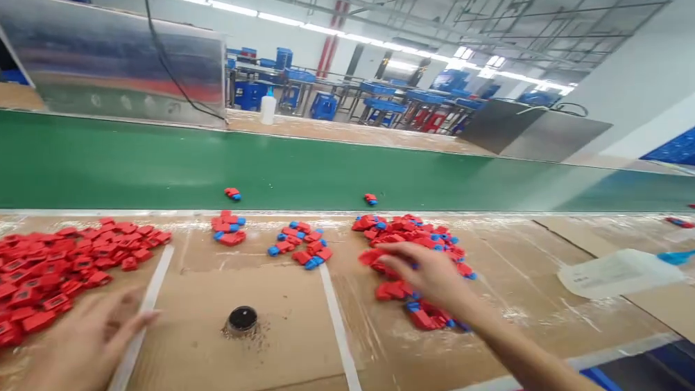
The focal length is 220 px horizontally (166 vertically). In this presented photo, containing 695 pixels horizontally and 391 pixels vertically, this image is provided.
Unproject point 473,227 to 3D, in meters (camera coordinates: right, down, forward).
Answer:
(0.344, 0.122, 0.724)

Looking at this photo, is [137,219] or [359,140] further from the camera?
[359,140]

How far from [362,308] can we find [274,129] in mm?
964

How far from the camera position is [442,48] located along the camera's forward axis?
8.998 m

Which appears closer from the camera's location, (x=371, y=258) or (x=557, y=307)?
(x=371, y=258)

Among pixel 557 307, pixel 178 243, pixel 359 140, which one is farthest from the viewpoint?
pixel 359 140

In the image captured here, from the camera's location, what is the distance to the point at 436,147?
1.520m

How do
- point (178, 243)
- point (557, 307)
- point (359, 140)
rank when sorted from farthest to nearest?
point (359, 140) → point (557, 307) → point (178, 243)

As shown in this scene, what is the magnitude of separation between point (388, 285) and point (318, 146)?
2.719 ft

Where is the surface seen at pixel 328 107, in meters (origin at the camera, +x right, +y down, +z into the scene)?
(-0.341, -1.984, 3.784)

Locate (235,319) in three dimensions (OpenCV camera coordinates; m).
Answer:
(-0.141, 0.209, 0.256)

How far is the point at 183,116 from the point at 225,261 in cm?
81.2

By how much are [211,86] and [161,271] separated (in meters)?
0.820

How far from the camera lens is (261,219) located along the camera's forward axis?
18.64 inches

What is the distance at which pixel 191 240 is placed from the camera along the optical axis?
362 mm

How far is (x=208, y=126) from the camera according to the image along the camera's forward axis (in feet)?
2.677

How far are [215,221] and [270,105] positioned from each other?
84.9 centimetres

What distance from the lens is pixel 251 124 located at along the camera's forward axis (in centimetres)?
98.8

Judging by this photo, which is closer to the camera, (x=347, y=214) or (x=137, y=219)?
(x=137, y=219)

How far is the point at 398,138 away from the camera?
144.6 centimetres

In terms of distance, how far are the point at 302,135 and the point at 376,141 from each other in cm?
40.7

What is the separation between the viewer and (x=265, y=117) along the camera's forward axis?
101.0 cm

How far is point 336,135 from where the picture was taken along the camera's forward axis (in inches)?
45.09
